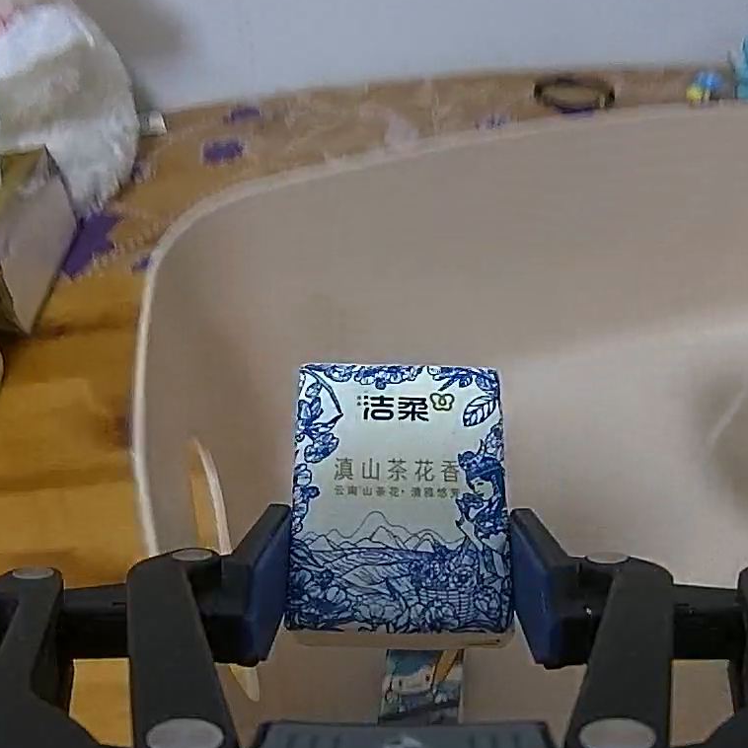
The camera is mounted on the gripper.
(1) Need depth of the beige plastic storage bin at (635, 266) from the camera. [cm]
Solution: 30.2 cm
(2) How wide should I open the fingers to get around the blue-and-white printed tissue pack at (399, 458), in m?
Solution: 0.042 m
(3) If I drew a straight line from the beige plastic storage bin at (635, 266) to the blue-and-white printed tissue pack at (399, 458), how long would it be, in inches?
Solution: 7.6 in
